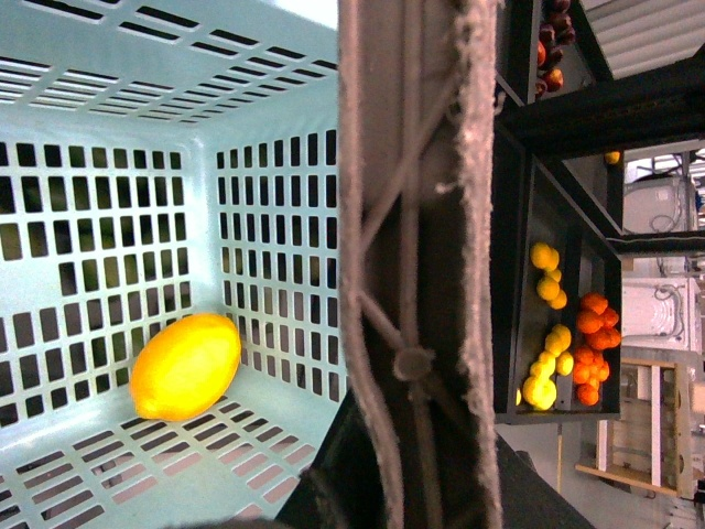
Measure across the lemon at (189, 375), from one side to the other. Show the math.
Physical span ≈ 6.5 cm
Edges: (165, 327), (206, 409)
Span in the image = √((206 - 165)² + (409 - 327)²) = 92 px
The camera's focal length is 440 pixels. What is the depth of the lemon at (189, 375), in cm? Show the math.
Distance from the camera = focal length × physical span / span in the image = 440 × 6.5 / 92 = 31.1 cm
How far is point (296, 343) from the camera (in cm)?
31.5
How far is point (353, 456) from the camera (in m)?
0.061
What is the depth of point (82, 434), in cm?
29.0
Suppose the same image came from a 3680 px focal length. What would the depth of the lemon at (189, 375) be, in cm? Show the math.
Distance from the camera = focal length × physical span / span in the image = 3680 × 6.5 / 92 = 260.0 cm
